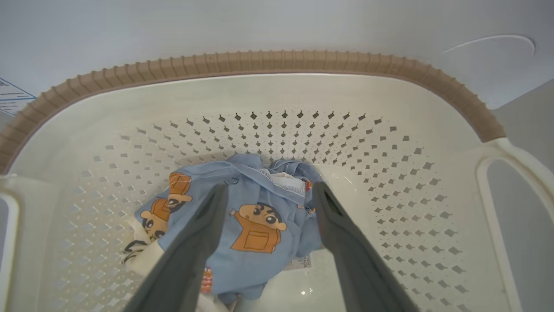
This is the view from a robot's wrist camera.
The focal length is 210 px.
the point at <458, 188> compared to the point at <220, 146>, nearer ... point at <458, 188>
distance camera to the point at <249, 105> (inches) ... 6.0
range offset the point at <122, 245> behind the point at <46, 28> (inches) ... 2.5
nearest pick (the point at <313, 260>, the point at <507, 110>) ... point at <313, 260>
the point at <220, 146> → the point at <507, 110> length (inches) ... 14.9
